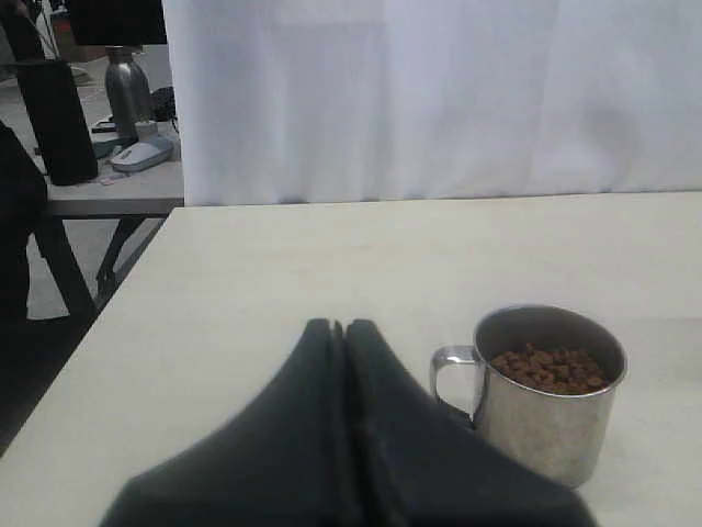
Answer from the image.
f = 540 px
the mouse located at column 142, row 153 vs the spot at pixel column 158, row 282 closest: spot at pixel column 158, row 282
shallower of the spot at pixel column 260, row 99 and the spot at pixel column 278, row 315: spot at pixel column 278, row 315
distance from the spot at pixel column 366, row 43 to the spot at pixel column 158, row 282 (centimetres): 33.4
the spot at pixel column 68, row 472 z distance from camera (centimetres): 33.8
